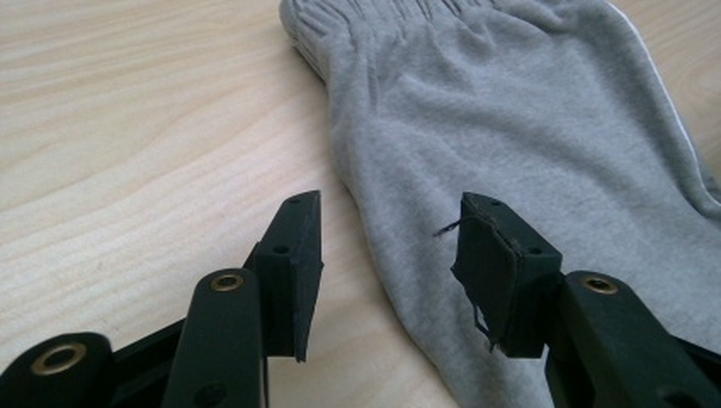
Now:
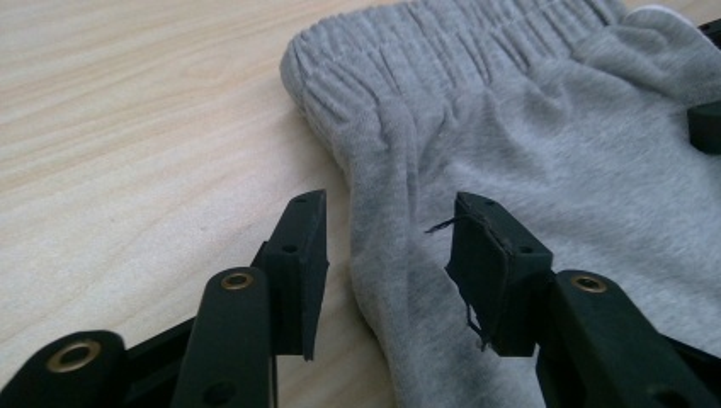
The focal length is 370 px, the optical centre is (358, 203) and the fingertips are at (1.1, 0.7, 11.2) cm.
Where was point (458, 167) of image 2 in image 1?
[408, 78]
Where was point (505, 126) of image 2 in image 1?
[442, 51]
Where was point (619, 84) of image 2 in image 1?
[530, 27]
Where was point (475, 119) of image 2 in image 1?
[419, 44]
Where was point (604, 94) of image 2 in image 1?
[519, 34]
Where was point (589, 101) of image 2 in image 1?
[508, 40]
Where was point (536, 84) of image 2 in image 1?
[465, 23]
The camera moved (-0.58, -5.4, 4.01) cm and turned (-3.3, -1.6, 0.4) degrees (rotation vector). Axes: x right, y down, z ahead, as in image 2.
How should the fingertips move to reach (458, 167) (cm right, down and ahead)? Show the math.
Same point in image 1: (408, 78)
Lens distortion: small
Without the rotation = (408, 78) rotated by (3.3, 1.6, -0.4) degrees = (419, 53)
Shift in y = 53 − 167 = -114 px
Pixels from centre = 53 − 203 = -150 px
Depth = (focal length × move down − pixels from centre × move ahead) / shift = (370 × (-5.4) − (-150) × 4.01) / (-114) = (-1998 − (-601.5)) / (-114) = -1396.5 / (-114) = 12.2 cm
Right of the camera = (x − centre x) × depth / focal length = (458 − 358) × 12.2 / 370 = 3.3 cm
Down from the camera = (y − centre y) × depth / focal length = (167 − 203) × 12.2 / 370 = -1.2 cm
From the fingertips = (right, down, depth) − fingertips = (3.3, -1.2, 12.2) − (1.1, 0.7, 11.2) = (2.2, -1.9, 1.0) cm
If I closed now, would that point be between the fingertips? no
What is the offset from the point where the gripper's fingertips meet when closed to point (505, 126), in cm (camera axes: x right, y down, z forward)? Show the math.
Same point in image 1: (442, 51)
Lens distortion: small
Without the rotation = (442, 51) rotated by (3.3, 1.6, -0.4) degrees = (454, 24)
Shift in y = 24 − 126 = -102 px
Pixels from centre = 24 − 203 = -179 px
Depth = (focal length × move down − pixels from centre × move ahead) / shift = (370 × (-5.4) − (-179) × 4.01) / (-102) = (-1998 − (-717.79)) / (-102) = -1280.21 / (-102) = 12.6 cm
Right of the camera = (x − centre x) × depth / focal length = (505 − 358) × 12.6 / 370 = 5.0 cm
Down from the camera = (y − centre y) × depth / focal length = (126 − 203) × 12.6 / 370 = -2.6 cm
From the fingertips = (right, down, depth) − fingertips = (5.0, -2.6, 12.6) − (1.1, 0.7, 11.2) = (3.9, -3.3, 1.4) cm
If I closed now, would that point be between the fingertips? no
